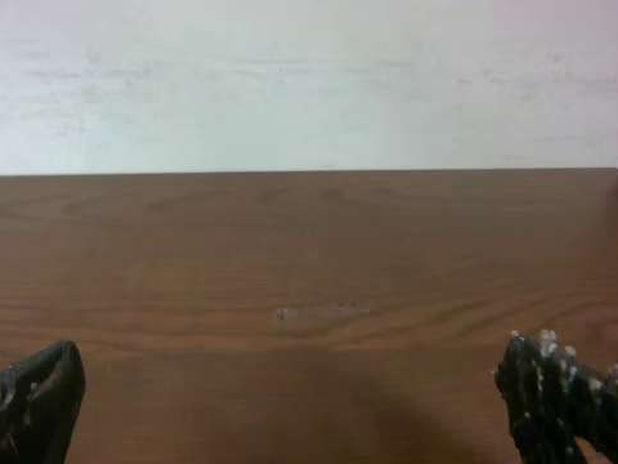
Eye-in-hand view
Is the spot at pixel <144, 213> located more distant from the camera compared to the spot at pixel <231, 178>? Reply YES or NO.
Answer: NO
Is the spot at pixel <237, 67> located more distant from the camera compared to the spot at pixel <399, 173>? Reply YES or NO.
Answer: NO
Is the spot at pixel <249, 43> located more distant from the camera compared to the spot at pixel <561, 124>? Reply YES or NO.
Answer: NO
